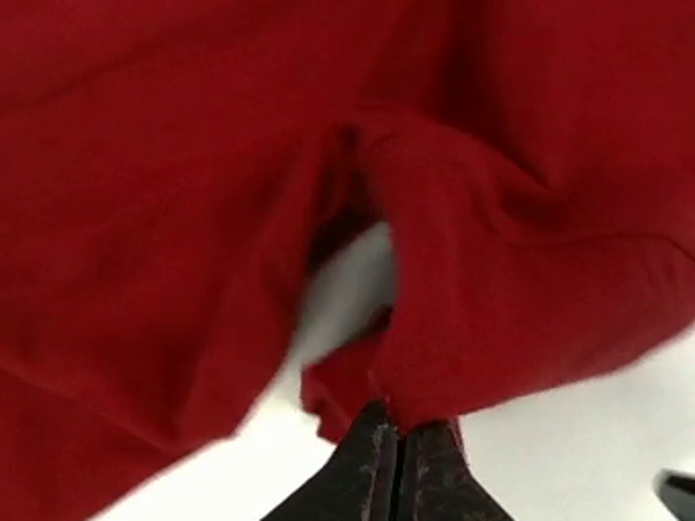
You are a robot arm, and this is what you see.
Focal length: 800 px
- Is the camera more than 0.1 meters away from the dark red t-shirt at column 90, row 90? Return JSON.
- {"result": true}
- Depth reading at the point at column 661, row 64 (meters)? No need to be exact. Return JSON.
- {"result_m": 0.27}
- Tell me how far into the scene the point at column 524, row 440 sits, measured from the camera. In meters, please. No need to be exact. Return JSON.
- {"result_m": 0.30}
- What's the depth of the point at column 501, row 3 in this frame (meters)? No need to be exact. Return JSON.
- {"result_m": 0.25}
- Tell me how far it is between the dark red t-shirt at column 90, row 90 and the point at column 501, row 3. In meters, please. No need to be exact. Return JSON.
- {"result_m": 0.13}
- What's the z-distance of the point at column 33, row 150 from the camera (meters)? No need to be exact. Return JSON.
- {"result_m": 0.25}
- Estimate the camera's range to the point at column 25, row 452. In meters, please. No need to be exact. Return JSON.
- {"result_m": 0.26}
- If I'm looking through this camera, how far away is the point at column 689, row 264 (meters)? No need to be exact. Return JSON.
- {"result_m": 0.24}
